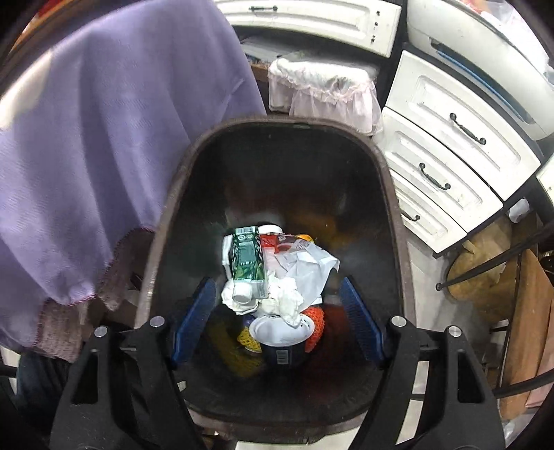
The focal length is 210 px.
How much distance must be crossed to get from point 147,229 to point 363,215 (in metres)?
0.231

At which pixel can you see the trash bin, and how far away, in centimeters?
(173, 194), 17.7 centimeters

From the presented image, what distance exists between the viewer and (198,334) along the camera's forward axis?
0.082 meters

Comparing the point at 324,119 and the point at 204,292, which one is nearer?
the point at 204,292

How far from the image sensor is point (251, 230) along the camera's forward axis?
0.351 m

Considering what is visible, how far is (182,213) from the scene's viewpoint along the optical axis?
186 mm

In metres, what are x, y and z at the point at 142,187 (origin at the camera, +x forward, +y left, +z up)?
(0.153, 0.115, 0.030)

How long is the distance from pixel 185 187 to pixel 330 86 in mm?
495

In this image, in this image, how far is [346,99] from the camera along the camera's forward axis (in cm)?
47.0

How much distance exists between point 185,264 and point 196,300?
4.61 inches

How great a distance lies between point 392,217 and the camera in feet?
0.545

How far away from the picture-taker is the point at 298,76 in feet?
1.677

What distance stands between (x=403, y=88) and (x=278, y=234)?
0.457 metres

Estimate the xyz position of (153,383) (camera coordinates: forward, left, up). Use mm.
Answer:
(41, 36, -47)

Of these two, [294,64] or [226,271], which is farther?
[294,64]

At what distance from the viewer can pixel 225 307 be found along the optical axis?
310 millimetres

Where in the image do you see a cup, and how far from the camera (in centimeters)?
(280, 338), 25.7 centimeters

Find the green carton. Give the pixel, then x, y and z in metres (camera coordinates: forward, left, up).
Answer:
(248, 256), at (0.317, 0.044, -0.050)

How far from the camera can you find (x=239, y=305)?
29.8cm

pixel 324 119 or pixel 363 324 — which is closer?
pixel 363 324
